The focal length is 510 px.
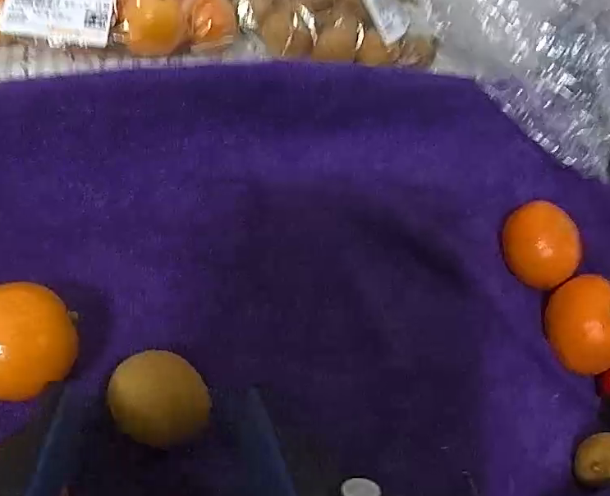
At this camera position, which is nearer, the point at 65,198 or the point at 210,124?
the point at 65,198

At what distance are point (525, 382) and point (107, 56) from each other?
0.240m

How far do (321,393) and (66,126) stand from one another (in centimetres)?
12.8

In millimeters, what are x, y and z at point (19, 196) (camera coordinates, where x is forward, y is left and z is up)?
(155, 98, 19)

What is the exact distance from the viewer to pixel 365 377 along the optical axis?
0.564ft

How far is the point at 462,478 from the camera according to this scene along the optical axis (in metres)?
0.164

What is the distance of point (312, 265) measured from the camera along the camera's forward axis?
0.620ft

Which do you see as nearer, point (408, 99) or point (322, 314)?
point (322, 314)

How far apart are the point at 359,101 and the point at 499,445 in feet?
0.505

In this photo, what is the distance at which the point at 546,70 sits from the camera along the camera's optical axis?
0.252 metres

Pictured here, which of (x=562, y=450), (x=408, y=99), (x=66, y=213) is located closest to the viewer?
(x=66, y=213)

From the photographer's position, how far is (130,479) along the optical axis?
12.7 cm

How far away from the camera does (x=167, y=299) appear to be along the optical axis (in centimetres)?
16.2

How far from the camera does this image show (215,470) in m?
0.138

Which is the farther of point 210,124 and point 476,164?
point 476,164

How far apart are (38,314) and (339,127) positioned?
0.501ft

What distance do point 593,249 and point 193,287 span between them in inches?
8.28

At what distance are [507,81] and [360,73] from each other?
0.312 feet

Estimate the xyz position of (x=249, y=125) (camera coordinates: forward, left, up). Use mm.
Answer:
(202, 21, 50)

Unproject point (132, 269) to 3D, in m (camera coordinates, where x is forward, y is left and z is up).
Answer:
(0.163, 0.058, -0.007)

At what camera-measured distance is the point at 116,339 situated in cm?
14.8

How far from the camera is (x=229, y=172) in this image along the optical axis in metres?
0.199

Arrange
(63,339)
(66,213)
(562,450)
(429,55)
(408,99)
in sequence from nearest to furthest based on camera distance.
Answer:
(63,339)
(66,213)
(562,450)
(408,99)
(429,55)
